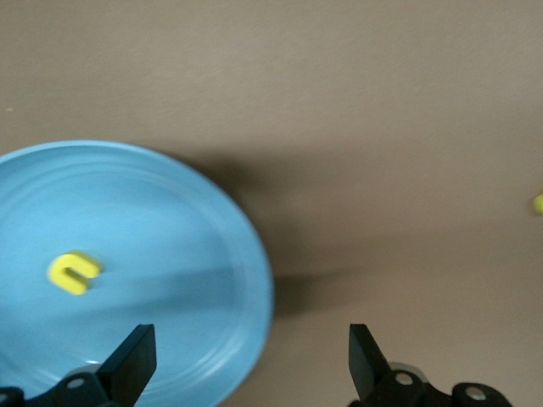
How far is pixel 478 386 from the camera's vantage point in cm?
9.7

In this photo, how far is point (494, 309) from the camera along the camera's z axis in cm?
26.8

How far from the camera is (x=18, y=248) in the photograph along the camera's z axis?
0.194m

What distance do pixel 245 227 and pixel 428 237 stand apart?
13.9 cm

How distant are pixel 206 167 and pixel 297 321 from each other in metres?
0.130

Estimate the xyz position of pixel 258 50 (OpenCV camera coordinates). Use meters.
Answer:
(-0.009, -0.093, 0.194)

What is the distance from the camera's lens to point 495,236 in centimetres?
25.1

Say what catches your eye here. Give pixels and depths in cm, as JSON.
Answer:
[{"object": "blue plate", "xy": [170, 220], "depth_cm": 20.4}]

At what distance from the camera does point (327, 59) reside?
20.1 cm

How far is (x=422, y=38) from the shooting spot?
0.206 m

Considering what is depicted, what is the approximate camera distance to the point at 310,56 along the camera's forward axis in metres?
0.199

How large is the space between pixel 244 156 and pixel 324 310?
127 mm

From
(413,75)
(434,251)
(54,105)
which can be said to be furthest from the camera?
(434,251)

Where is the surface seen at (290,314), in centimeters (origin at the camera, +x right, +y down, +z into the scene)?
(1.2, 7.8, 24.0)

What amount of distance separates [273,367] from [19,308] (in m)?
0.174

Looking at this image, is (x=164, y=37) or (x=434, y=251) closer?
(x=164, y=37)

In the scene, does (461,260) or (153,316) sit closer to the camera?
(153,316)

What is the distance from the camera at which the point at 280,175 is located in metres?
0.214
